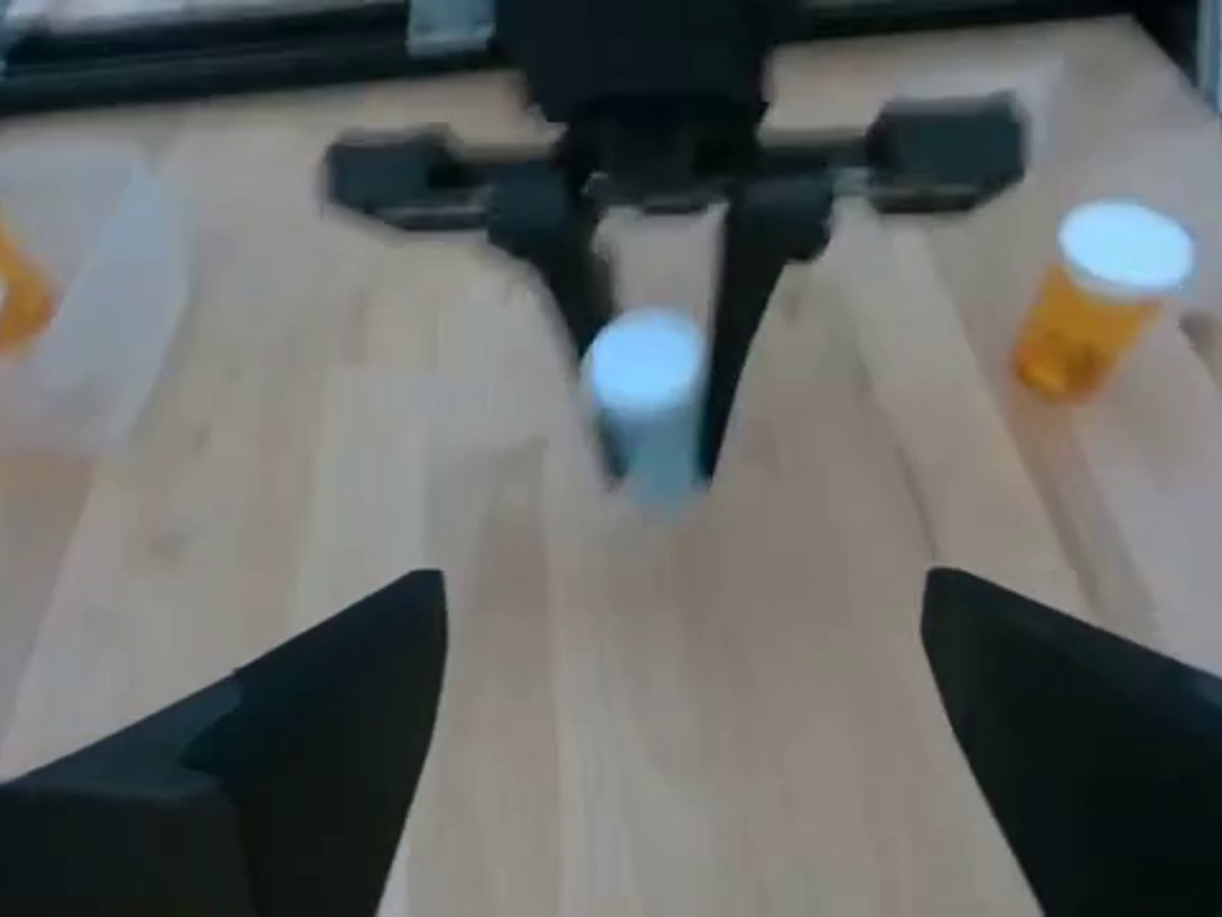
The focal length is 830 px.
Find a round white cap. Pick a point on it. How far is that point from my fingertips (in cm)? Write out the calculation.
Where the fingertips would meet: at (691, 610), depth ≈ 11.0 cm
Round white cap: at (1126, 245), depth ≈ 29.2 cm
Ahead = object depth - fingertip depth = 29.2 - 11.0 = 18.2 cm
Right of the fingertips ≈ 17.2 cm
Down from the fingertips ≈ -9.8 cm
Total distance = √(ahead² + right² + down²) = √(18.2² + 17.2² + (-9.8)²) = 26.9 cm
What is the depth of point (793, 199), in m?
0.206
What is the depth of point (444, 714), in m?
0.274
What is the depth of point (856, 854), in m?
0.243
